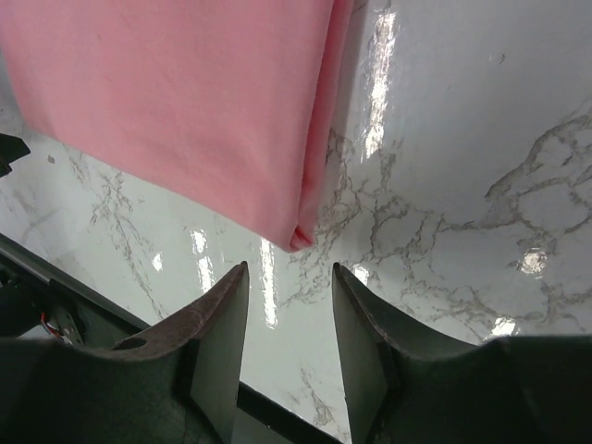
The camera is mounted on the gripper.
Query: Give the depth of the point at <484, 103> relative to the camera. Spell it out.
Result: ten centimetres
Query: Estimate the camera's range to the point at <99, 157>. Spell it out.
Result: twenty-one centimetres
Query: The point at <314, 36> or the point at <18, 57>, which one's closer?
Result: the point at <314, 36>
Query: From the point at <314, 36>, how far is the point at <237, 75>? Spell it out.
Result: four centimetres
Query: Could you estimate how far the point at <237, 75> is from the camera? Spell it out.
Result: thirteen centimetres
